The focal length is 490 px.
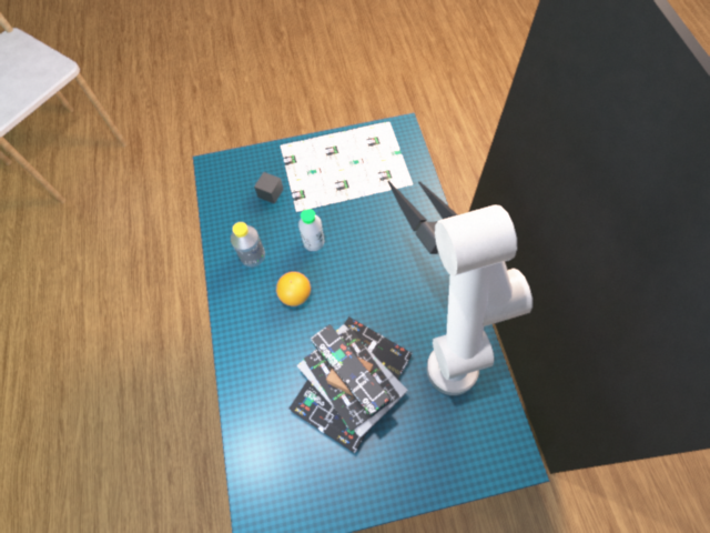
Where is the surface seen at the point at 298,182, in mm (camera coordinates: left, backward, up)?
(142, -1252, 212)

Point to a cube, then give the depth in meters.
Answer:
(269, 188), 1.190 meters

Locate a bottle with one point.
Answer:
(311,230)

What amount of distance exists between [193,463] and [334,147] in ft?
3.93

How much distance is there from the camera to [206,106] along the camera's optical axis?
2.43 m

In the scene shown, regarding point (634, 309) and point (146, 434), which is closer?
point (634, 309)

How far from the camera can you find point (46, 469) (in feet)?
5.67

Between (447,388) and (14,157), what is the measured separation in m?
1.88

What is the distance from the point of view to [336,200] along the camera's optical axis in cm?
122.6

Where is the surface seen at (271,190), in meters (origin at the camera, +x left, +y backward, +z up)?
(0.201, -1.187, 0.182)

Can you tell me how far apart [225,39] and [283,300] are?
6.848 ft

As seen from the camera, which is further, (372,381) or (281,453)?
(281,453)

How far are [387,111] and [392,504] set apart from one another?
1882mm

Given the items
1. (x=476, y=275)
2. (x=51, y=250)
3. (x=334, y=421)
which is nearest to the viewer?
(x=476, y=275)

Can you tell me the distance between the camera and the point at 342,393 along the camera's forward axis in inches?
38.17

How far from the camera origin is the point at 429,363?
3.311ft

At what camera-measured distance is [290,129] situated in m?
2.35

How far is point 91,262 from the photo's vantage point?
2075 mm

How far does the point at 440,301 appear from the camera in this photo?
3.620 feet
